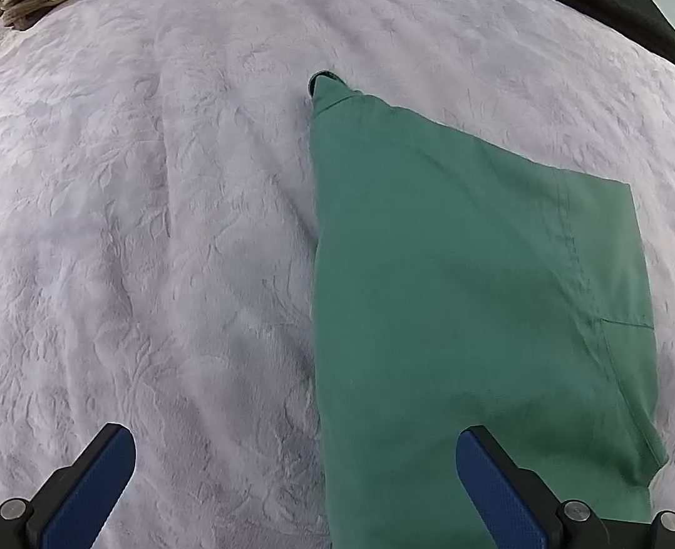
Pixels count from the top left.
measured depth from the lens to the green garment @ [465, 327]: 0.241 m
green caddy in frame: no
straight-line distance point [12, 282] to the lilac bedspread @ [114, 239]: 0.127 m
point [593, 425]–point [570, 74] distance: 0.419 m
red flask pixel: not in view
